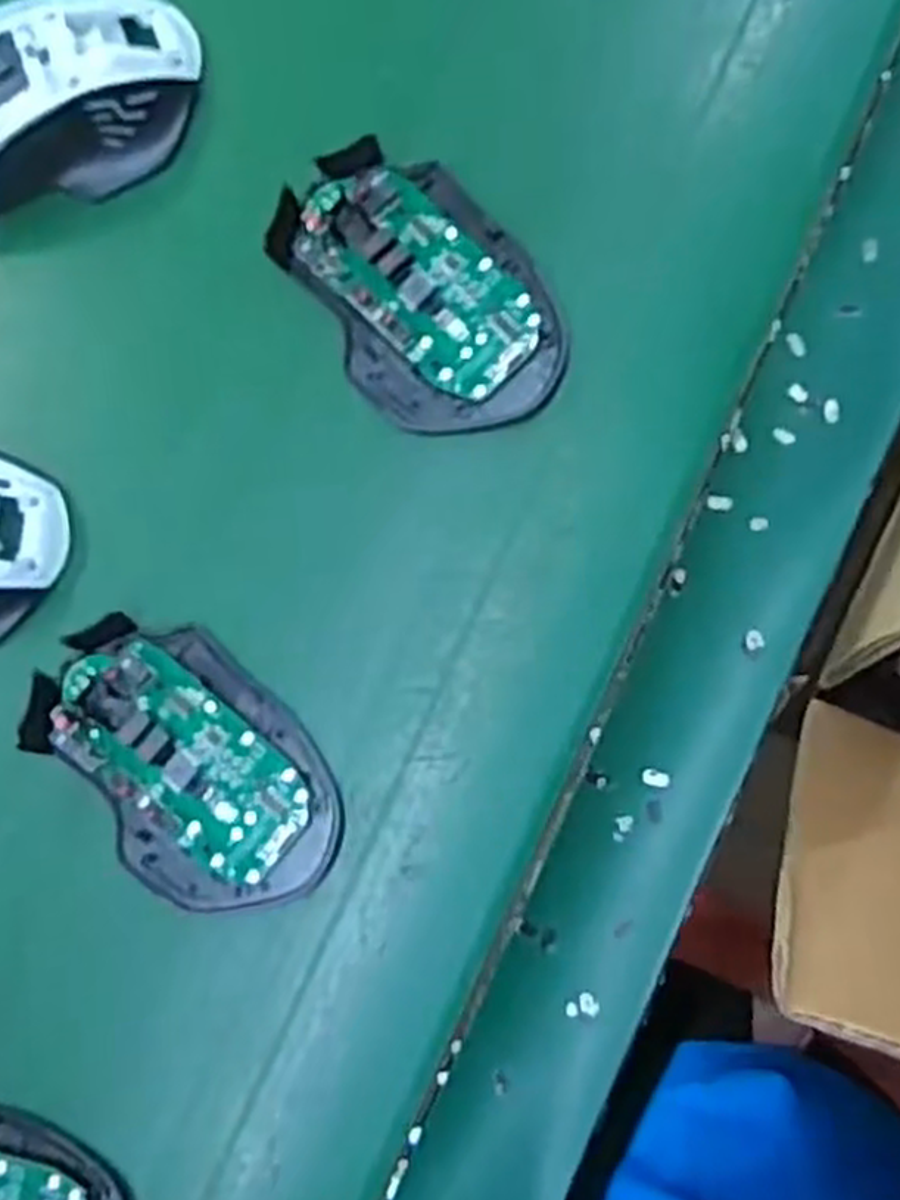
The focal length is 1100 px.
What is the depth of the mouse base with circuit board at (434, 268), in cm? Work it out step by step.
Opposite edges: (328, 153), (509, 426)
Real size ≈ 11.8 cm
Size in the image = √((509 − 328)² + (426 − 153)²) = 328 px
Depth = focal length × real size / size in the image = 1100 × 11.8 / 328 = 39.6 cm
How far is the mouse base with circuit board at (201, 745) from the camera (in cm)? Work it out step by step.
Opposite edges: (69, 635), (298, 893)
Real size ≈ 11.9 cm
Size in the image = √((298 − 69)² + (893 − 635)²) = 345 px
Depth = focal length × real size / size in the image = 1100 × 11.9 / 345 = 37.9 cm
